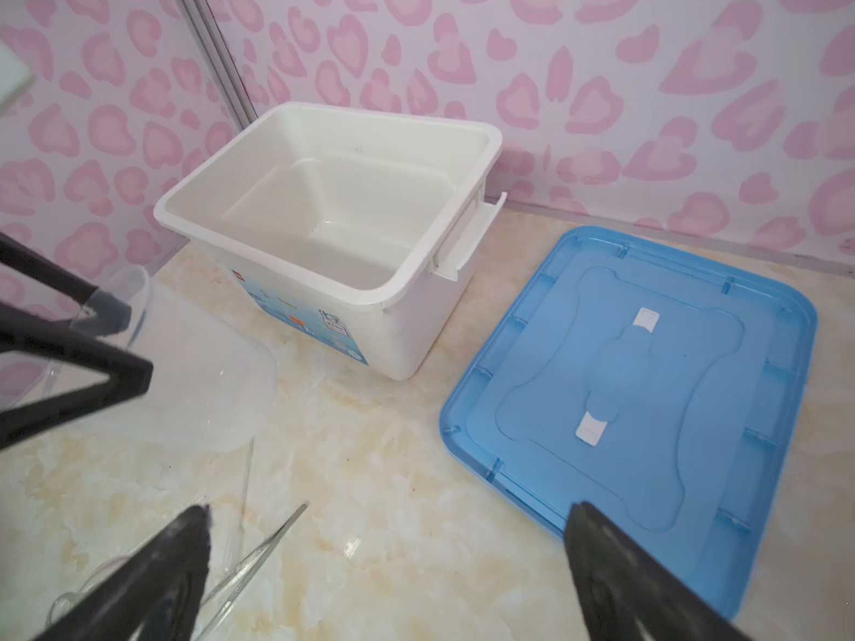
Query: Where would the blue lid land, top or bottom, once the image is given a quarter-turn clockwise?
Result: bottom
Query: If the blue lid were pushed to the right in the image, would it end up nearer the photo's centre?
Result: no
